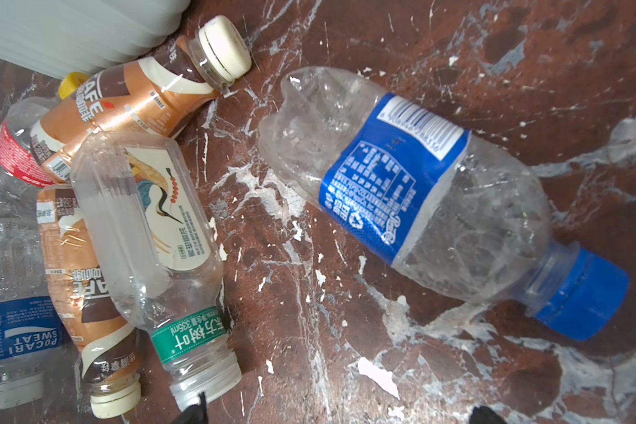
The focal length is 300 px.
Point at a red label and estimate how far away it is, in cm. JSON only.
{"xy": [14, 158], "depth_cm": 24.3}
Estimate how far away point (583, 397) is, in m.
0.129
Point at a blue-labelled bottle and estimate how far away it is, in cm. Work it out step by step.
Location: (442, 203)
Edge pixels: (267, 116), (623, 299)
Size in pixels = √((623 − 267)² + (299 − 116)²) = 400 px
Real size ≈ 15.0 cm
Depth = focal length × real size / size in pixels = 300 × 15.0 / 400 = 11.2 cm
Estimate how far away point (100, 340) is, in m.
0.222
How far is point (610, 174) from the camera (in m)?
0.127
